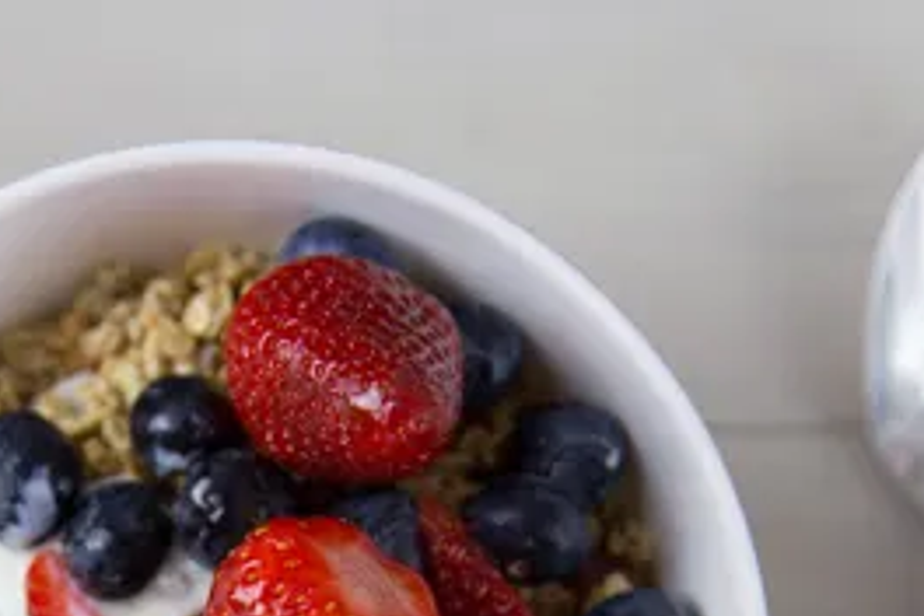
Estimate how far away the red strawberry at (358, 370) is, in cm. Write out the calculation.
Edge pixels: (224, 368), (465, 368)
Real size ≈ 3.0 cm
Size in pixels = 465 - 224 = 241 px
Focal length ≈ 4070 px
Depth = focal length * real size / size in pixels = 4070 * 3.0 / 241 = 50.7 cm
